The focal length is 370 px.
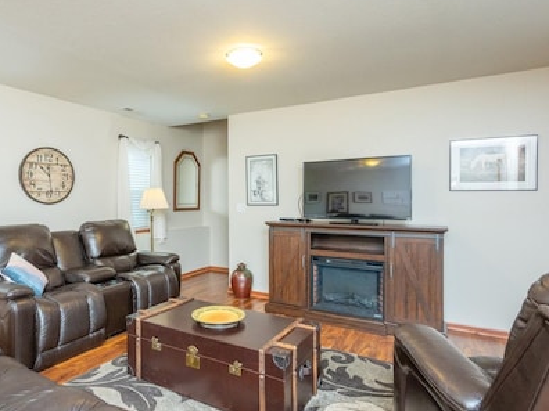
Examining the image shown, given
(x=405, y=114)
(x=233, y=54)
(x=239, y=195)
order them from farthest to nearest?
1. (x=239, y=195)
2. (x=405, y=114)
3. (x=233, y=54)

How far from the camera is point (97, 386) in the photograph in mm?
2316

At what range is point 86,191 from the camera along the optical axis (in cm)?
427

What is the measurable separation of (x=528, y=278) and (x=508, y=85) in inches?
71.4

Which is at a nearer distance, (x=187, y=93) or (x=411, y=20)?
(x=411, y=20)

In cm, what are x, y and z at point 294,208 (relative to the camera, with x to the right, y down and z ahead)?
(21, 3, 471)

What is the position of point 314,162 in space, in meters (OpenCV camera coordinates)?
(0.42, -0.50, 4.34)

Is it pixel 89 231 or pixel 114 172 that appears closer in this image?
pixel 89 231

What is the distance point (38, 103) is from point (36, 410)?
356 cm

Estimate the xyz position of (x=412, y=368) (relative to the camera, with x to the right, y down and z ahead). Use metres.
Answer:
(0.58, 0.71, 1.72)

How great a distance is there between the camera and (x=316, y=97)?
4.33m

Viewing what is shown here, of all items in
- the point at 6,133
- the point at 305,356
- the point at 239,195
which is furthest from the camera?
the point at 239,195

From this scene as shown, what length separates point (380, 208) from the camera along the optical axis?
13.3 feet

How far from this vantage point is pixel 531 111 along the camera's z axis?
12.3 ft

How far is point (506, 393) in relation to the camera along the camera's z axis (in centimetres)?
118

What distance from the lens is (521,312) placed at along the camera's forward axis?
123 cm

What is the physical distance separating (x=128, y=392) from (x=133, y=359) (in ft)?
0.75

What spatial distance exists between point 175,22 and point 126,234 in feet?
8.80

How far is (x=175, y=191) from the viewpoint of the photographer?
582cm

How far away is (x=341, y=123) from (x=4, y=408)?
13.3ft

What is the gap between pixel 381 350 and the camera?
330 centimetres

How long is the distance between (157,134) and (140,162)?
0.59m

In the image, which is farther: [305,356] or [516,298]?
[516,298]
